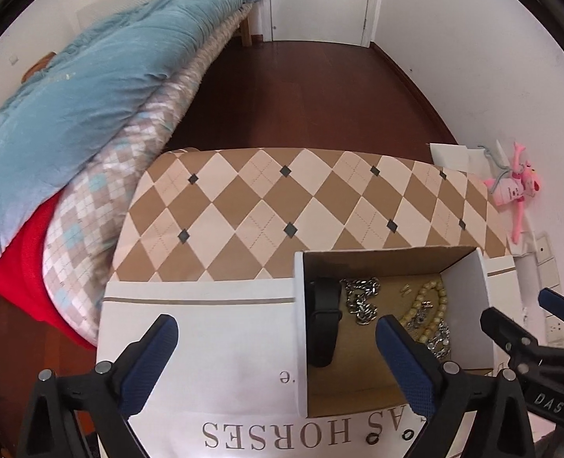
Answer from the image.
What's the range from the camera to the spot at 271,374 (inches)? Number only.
7.7
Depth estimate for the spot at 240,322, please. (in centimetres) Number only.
22.0
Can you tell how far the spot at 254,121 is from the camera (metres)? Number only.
1.063
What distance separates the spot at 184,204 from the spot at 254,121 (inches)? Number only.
36.0
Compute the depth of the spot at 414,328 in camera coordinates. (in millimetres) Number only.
211
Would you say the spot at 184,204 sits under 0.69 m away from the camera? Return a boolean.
true
